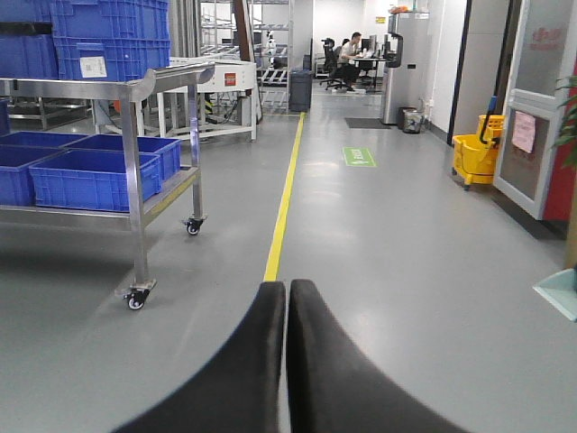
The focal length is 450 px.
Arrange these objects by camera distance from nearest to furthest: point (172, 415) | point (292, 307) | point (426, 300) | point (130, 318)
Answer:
point (172, 415), point (292, 307), point (130, 318), point (426, 300)

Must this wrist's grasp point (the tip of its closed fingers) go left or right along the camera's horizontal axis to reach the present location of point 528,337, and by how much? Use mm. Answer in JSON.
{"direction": "right", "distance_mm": 906}

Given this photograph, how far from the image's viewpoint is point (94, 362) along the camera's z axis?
58.40 inches

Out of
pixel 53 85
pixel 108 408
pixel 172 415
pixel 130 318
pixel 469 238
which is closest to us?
pixel 172 415

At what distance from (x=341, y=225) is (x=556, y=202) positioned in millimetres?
1193

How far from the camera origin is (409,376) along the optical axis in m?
1.47

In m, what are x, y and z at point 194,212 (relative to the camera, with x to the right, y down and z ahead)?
(-0.513, 0.058, 2.435)

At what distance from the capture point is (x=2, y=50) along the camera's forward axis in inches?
65.15

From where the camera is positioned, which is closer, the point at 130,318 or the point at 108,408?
the point at 108,408

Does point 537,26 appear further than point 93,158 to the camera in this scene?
Yes

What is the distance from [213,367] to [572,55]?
2747mm

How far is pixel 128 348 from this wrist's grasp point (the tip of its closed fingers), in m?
1.61

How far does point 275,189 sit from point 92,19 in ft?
5.93

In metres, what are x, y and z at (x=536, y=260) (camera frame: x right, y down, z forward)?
(1.282, 0.301, 2.316)

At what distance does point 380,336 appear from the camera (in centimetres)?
166.7

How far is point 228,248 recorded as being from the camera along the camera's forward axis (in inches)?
91.22

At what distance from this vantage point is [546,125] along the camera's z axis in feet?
8.12

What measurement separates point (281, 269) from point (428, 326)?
71.0 centimetres

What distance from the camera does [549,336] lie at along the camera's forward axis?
1704 mm

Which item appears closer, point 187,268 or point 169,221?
point 187,268

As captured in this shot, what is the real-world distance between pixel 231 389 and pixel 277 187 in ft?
10.60

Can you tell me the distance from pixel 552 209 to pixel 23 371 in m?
2.61

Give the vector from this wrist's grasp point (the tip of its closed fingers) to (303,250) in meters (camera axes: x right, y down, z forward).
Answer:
(0.080, 0.224, 2.205)

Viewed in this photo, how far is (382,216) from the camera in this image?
9.291 feet

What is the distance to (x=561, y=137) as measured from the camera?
2.16 meters

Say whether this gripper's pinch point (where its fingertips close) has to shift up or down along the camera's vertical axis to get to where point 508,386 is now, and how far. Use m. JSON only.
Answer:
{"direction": "down", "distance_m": 0.566}

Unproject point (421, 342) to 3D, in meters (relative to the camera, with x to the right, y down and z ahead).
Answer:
(0.488, 0.515, 1.640)
